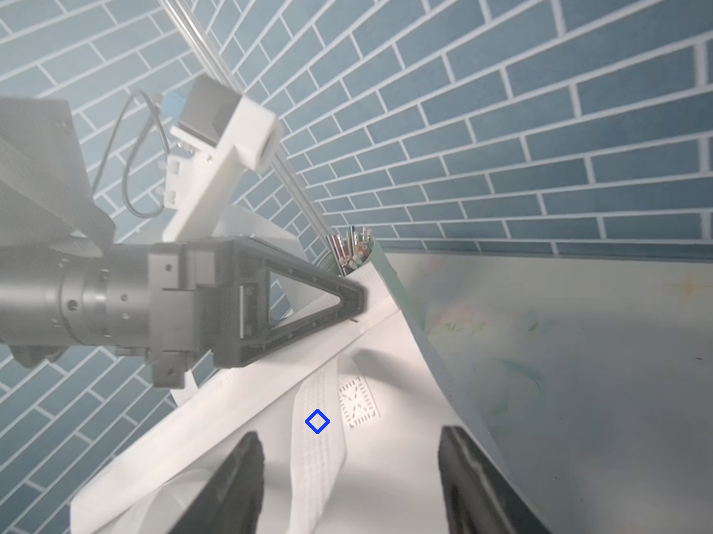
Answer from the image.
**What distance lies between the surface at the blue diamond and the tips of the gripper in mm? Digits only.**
69

